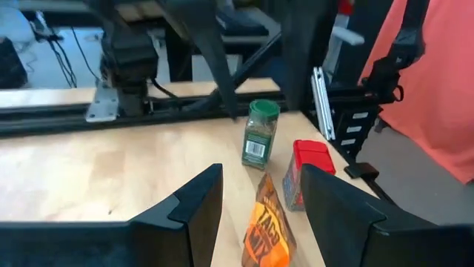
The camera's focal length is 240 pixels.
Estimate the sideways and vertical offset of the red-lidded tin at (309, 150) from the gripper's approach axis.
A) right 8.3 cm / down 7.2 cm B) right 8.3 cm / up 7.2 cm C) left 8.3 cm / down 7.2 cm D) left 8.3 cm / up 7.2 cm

A

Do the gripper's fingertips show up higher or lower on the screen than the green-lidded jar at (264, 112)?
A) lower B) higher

A

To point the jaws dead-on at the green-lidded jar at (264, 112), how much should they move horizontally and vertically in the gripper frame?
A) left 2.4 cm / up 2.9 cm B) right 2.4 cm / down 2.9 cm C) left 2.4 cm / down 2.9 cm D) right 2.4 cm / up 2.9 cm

B

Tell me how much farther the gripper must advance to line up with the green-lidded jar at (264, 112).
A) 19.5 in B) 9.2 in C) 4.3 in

B

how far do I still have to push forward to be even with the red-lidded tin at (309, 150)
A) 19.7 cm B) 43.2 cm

A

